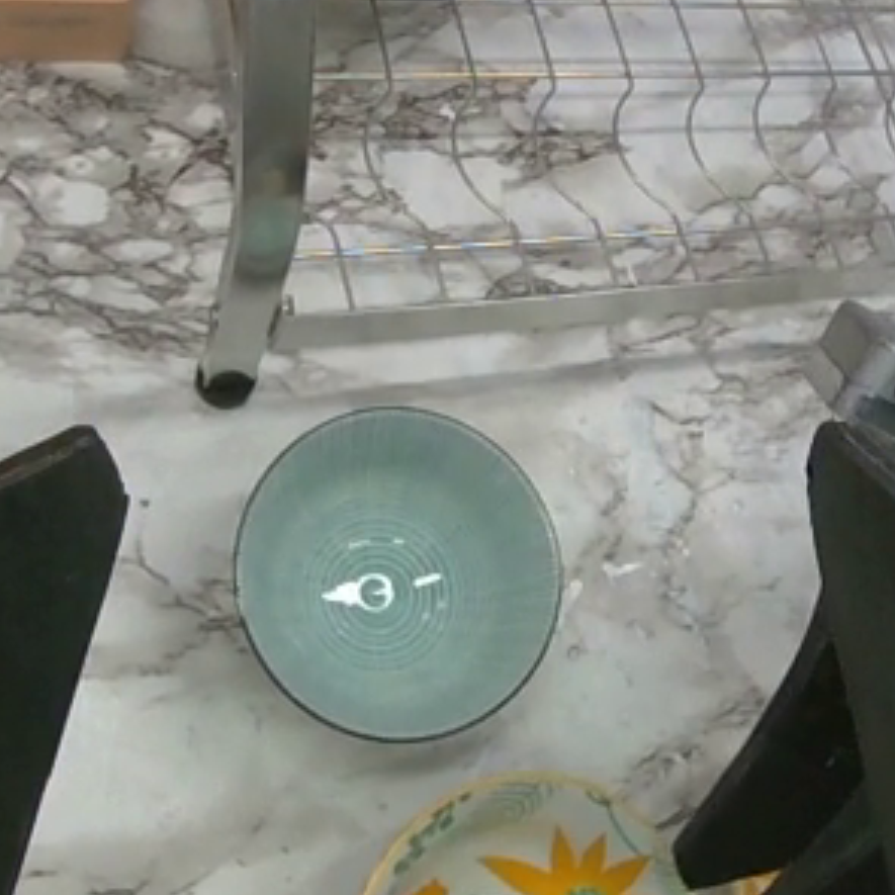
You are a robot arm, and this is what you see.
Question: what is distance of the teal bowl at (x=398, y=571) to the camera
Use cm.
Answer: 44.7

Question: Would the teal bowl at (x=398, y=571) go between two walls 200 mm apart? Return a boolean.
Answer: True

